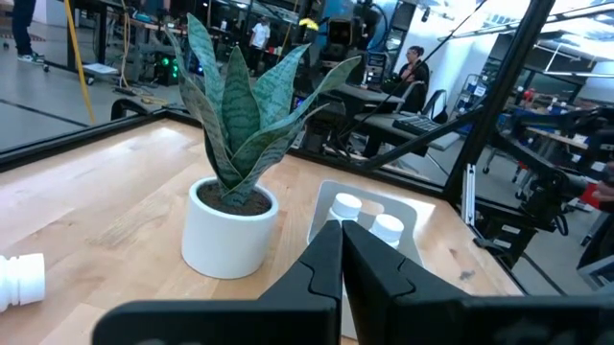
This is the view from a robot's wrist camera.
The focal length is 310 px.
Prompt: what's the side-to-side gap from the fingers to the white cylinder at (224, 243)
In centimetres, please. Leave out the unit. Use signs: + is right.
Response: -9.4

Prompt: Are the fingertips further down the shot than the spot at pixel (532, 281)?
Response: Nope.

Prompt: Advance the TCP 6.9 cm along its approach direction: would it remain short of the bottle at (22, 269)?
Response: Yep.

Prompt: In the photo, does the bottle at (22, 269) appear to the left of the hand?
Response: Yep.

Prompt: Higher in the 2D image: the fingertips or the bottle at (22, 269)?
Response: The fingertips.

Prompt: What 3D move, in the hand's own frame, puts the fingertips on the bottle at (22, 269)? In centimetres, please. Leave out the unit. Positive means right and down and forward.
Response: -22.1, 8.7, 9.1

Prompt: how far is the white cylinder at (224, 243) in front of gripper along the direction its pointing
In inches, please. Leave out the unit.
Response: 6.5

